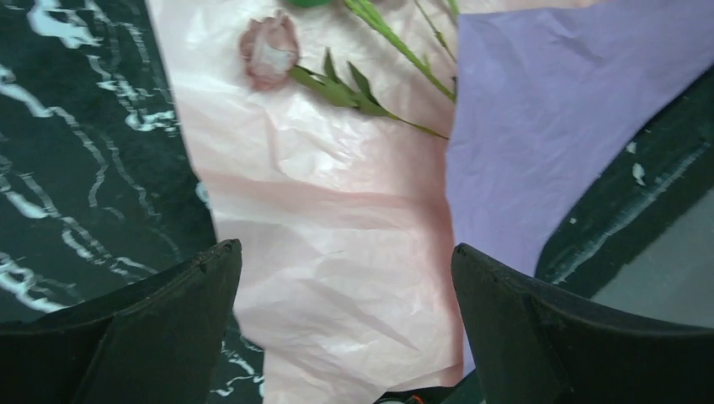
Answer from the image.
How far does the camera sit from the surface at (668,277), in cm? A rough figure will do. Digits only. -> 43
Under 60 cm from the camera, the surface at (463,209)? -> Yes.
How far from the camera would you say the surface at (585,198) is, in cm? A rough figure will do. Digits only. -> 38
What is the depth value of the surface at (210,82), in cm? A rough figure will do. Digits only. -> 27
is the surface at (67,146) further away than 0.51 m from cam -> No.
